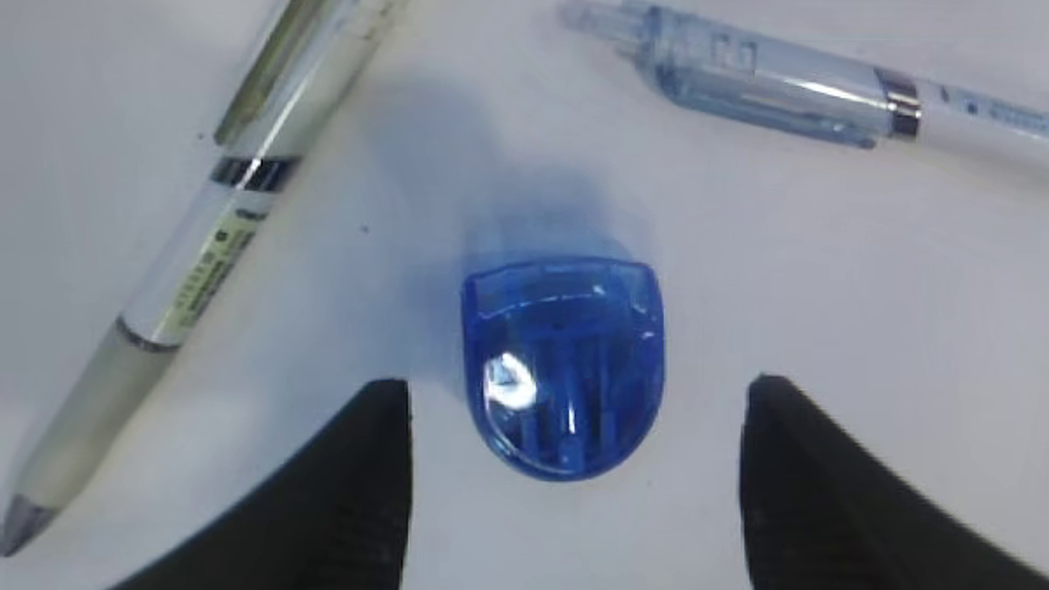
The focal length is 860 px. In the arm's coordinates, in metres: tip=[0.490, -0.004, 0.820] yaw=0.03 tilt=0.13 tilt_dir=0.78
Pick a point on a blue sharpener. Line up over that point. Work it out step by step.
Blue sharpener: pixel (561, 366)
Going straight down, the gripper lands at: (557, 342)
Gap right in the image ≈ 0.001 m
Gap up in the image ≈ -0.004 m
Image right, in the arm's axes = (cos(yaw), sin(yaw)) = (cos(0.03), sin(0.03)) = (1.000, 0.030)
Image up, in the arm's axes = (-sin(yaw), cos(yaw)) = (-0.030, 1.000)
Move = gap right * image right + gap up * image up = 0.001 * (1.000, 0.030) + (-0.004) * (-0.030, 1.000) = (0.001, -0.004) m
Target = tip + move = (0.490, -0.004) + (0.001, -0.004) = (0.491, -0.008) m
Length of the move = sqrt(0.001^2 + (-0.004)^2) = 0.004 m
Lined up before the move (within 0.02 m)? 0.004 < 0.02, so yes
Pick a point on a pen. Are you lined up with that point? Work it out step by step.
Pen: pixel (230, 210)
Going straight down, the gripper lands at: (557, 342)
Gap right in the image ≈ -0.054 m
Gap up in the image ≈ 0.024 m
Image right, in the arm's axes = (cos(yaw), sin(yaw)) = (cos(0.03), sin(0.03)) = (1.000, 0.030)
Image up, in the arm's axes = (-sin(yaw), cos(yaw)) = (-0.030, 1.000)
Move = gap right * image right + gap up * image up = -0.054 * (1.000, 0.030) + 0.024 * (-0.030, 1.000) = (-0.055, 0.022) m
Target = tip + move = (0.490, -0.004) + (-0.055, 0.022) = (0.435, 0.018) m
Length of the move = sqrt((-0.055)^2 + 0.022^2) = 0.059 m
Lined up (within 0.02 m)? 0.059 >= 0.02, so no
